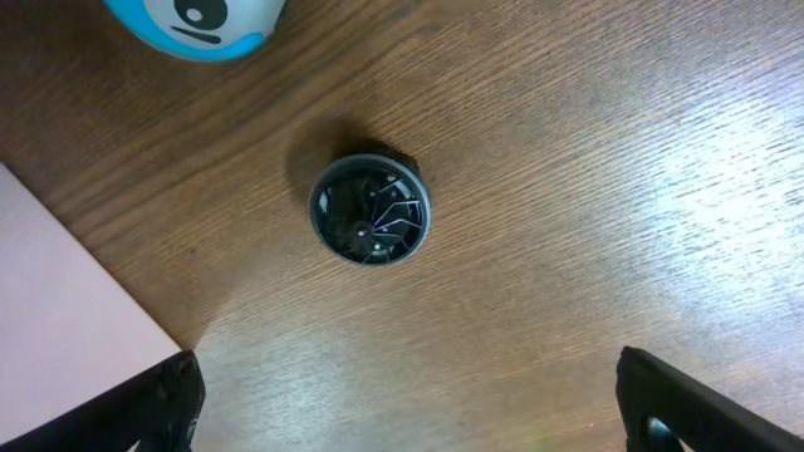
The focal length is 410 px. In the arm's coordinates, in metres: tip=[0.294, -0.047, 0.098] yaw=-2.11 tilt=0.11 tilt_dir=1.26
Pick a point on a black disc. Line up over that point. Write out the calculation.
Black disc: pixel (371, 210)
Spot straight below the gripper: (420, 219)
Gap right in the picture: about -0.020 m
Gap up in the picture: about 0.004 m
Picture right, in the arm's axes = (cos(yaw), sin(yaw)) = (cos(-2.11), sin(-2.11)) = (-0.513, -0.858)
Picture up, in the arm's axes = (-sin(yaw), cos(yaw)) = (0.858, -0.513)
Move = gap right * picture right + gap up * picture up = -0.020 * (-0.513, -0.858) + 0.004 * (0.858, -0.513) = (0.014, 0.015) m
Goal = tip + move = (0.294, -0.047) + (0.014, 0.015) = (0.308, -0.032) m
Length of the move = sqrt(0.014^2 + 0.015^2) = 0.021 m
Lined up to begin with (within 0.02 m)? 0.021 >= 0.02, so no
